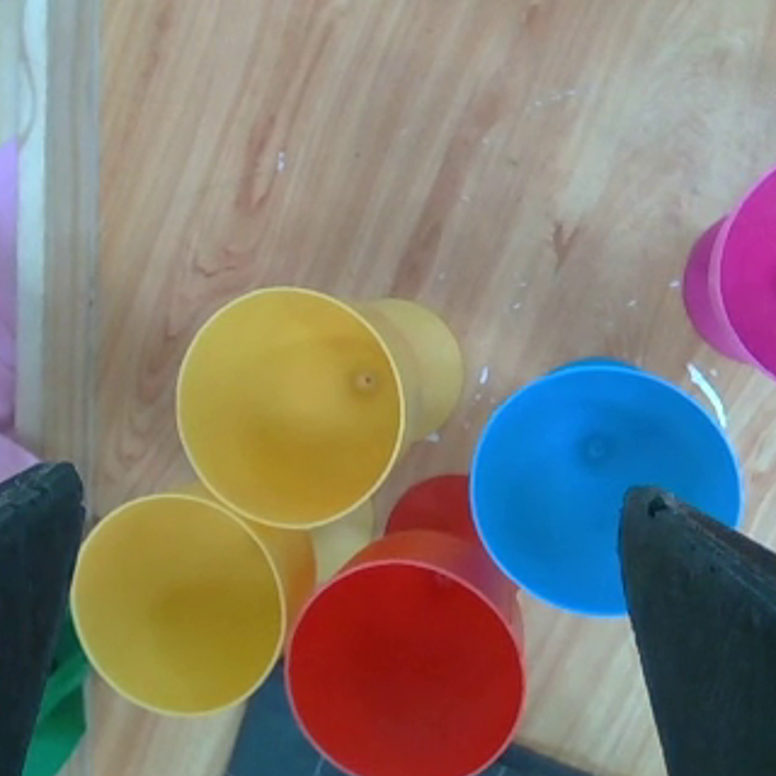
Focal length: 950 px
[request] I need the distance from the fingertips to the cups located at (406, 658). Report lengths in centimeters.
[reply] About 26.5 cm.
